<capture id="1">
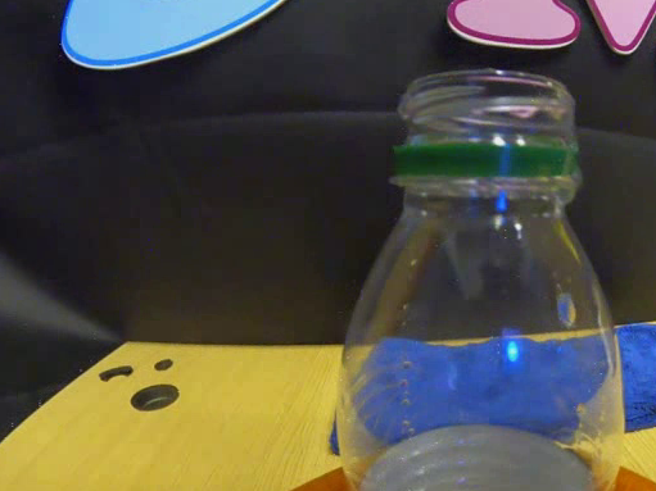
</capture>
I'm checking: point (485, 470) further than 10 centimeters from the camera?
nope
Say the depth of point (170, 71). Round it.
Around 31 centimeters.
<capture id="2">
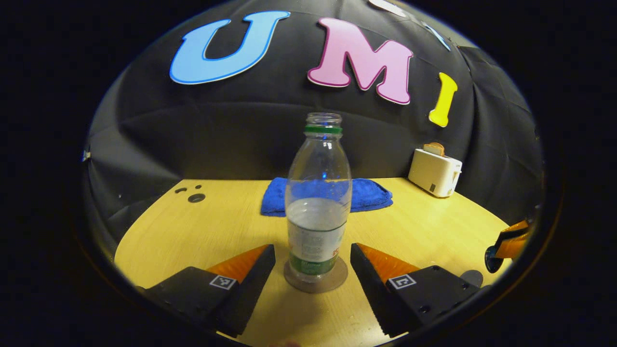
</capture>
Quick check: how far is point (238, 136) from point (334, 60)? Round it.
They're about 32 centimeters apart.
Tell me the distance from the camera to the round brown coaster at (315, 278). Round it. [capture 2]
Its depth is about 15 centimeters.
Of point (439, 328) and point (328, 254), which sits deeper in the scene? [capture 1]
Point (328, 254), it's more distant.
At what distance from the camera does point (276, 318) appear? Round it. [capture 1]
I'd say 40 centimeters.
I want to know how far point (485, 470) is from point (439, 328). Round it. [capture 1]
Roughly 3 centimeters.
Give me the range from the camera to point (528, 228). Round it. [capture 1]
7 centimeters or so.
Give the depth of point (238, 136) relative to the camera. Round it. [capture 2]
34 centimeters or so.
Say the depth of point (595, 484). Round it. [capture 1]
Depth: 6 centimeters.
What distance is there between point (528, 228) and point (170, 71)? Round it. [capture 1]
It comes to 35 centimeters.
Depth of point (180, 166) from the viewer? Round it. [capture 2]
About 34 centimeters.
